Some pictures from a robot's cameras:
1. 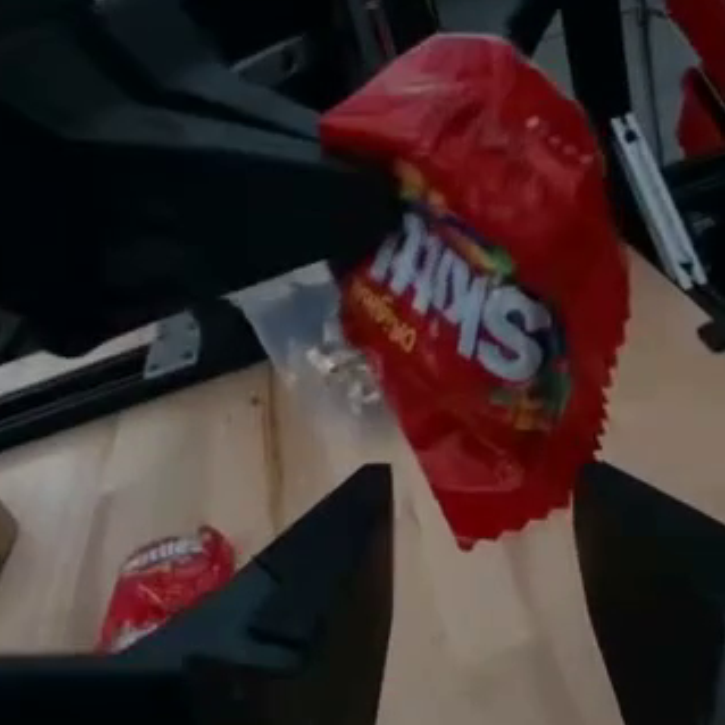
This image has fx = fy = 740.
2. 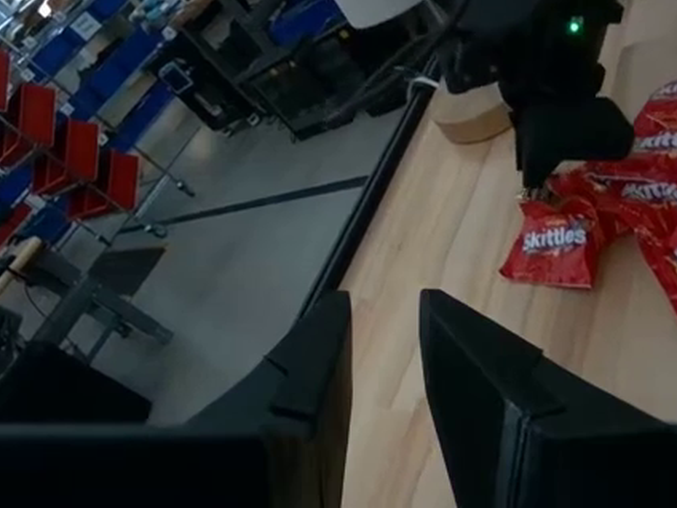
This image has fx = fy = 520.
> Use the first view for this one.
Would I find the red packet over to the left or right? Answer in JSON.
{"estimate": "right"}
